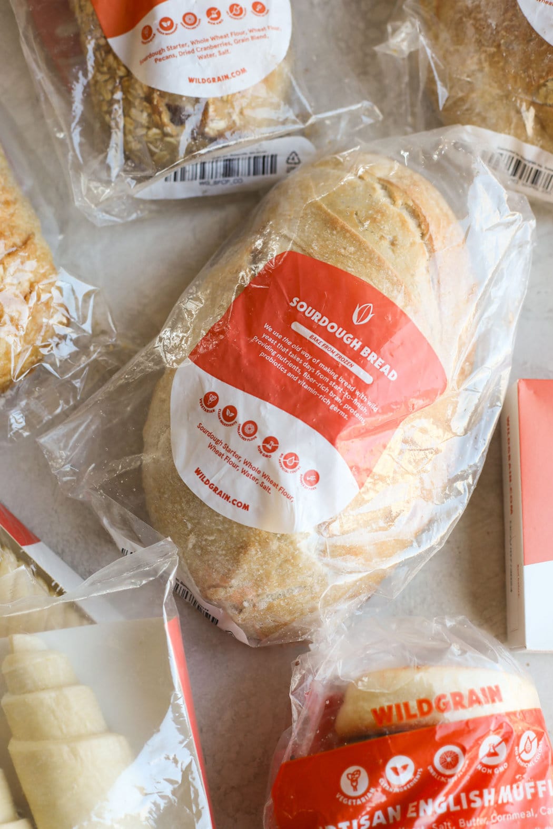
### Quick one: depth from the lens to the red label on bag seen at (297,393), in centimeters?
The camera is 48.2 centimeters from the red label on bag seen at (297,393).

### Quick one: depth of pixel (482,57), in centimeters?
The camera is 54.2 centimeters from pixel (482,57).

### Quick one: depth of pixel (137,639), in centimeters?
The camera is 47.0 centimeters from pixel (137,639).

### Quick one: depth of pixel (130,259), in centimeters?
The camera is 58.7 centimeters from pixel (130,259).

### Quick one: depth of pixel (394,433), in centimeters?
The camera is 48.9 centimeters from pixel (394,433).

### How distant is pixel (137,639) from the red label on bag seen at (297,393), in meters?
0.131 meters

